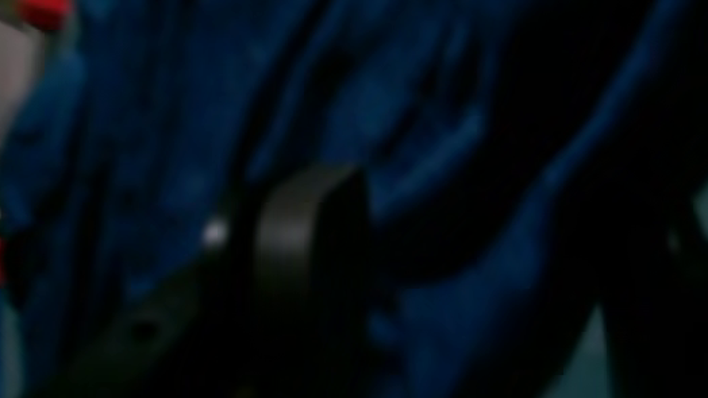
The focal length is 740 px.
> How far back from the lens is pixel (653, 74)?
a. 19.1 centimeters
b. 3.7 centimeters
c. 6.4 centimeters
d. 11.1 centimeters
d.
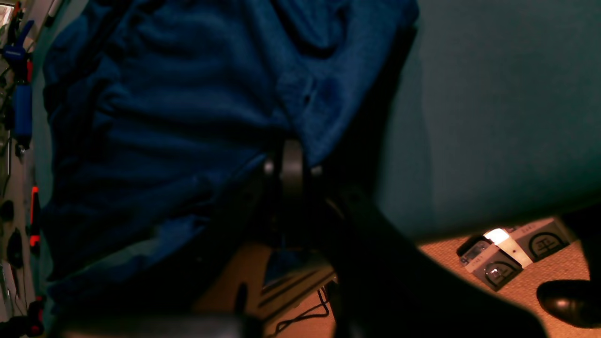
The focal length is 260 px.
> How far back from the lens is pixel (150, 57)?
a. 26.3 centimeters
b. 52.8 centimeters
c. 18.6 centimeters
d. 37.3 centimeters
a.
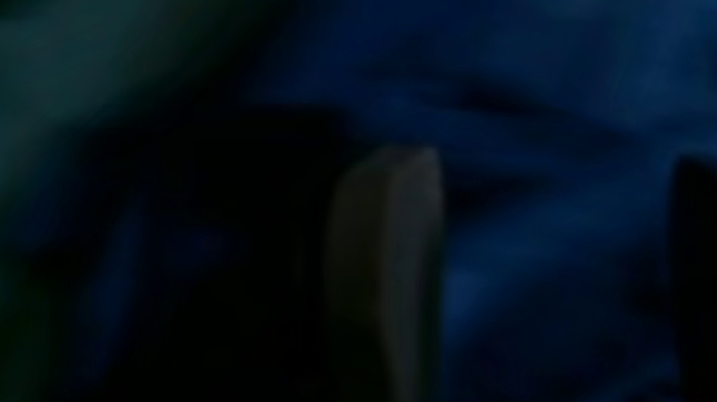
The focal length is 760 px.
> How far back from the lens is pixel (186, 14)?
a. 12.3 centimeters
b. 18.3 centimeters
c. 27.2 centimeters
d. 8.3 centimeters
c.
